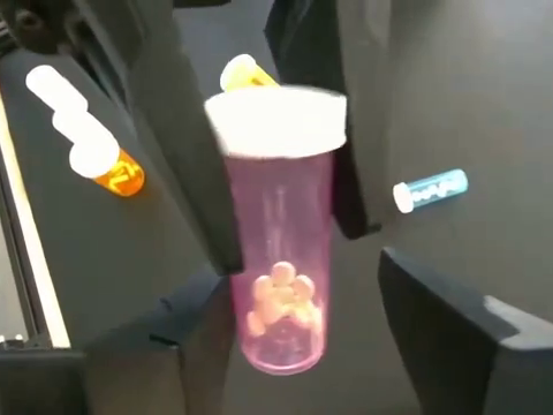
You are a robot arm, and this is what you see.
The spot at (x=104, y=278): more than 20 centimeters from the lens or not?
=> yes
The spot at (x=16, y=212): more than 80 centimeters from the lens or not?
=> no
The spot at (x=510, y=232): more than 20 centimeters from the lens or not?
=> yes
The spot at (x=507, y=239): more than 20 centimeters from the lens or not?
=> yes
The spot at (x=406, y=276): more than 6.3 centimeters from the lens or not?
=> yes
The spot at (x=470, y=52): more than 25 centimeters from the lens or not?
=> yes
